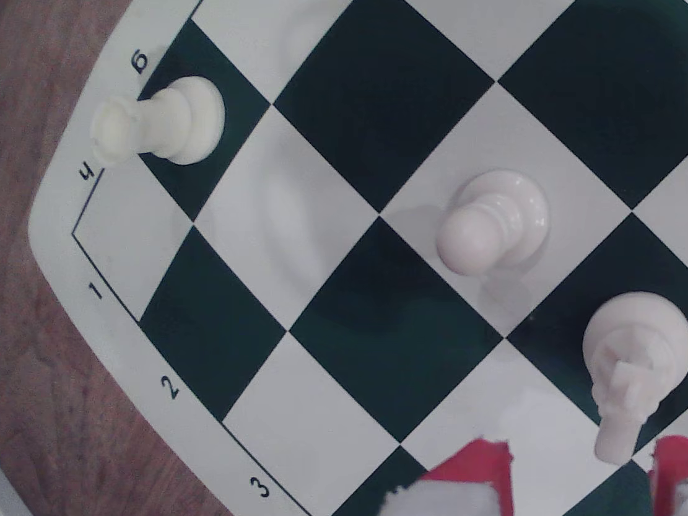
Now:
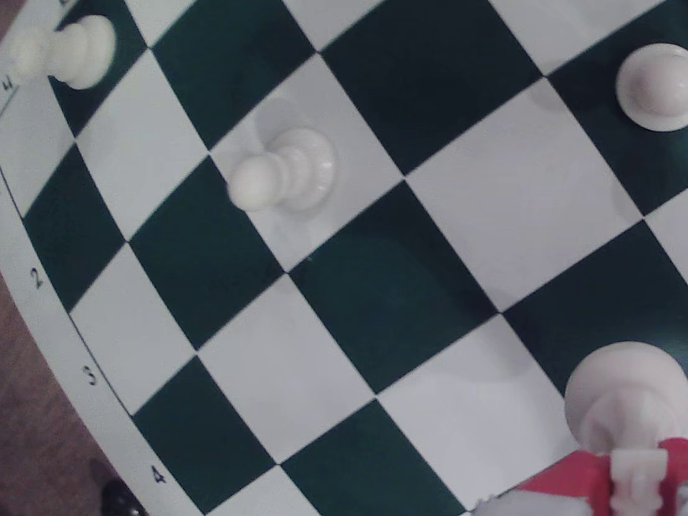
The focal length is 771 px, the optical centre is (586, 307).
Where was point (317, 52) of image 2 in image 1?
[495, 81]
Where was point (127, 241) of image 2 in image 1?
[288, 330]
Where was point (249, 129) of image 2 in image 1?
[427, 180]
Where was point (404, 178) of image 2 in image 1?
[632, 211]
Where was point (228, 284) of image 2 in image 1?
[429, 360]
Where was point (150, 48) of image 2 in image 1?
[272, 104]
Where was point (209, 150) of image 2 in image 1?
[379, 211]
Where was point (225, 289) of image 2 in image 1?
[425, 366]
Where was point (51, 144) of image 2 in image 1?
[160, 231]
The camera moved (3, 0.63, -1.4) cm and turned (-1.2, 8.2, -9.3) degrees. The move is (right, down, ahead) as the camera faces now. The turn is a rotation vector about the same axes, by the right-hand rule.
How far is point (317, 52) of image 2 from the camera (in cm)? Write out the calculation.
Same point in image 1: (495, 81)
Lens distortion: too large to triangulate
Depth by eye: about 15.4 cm
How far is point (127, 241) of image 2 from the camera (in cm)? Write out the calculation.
Same point in image 1: (288, 330)
Lens distortion: too large to triangulate
Depth by eye: about 16.8 cm
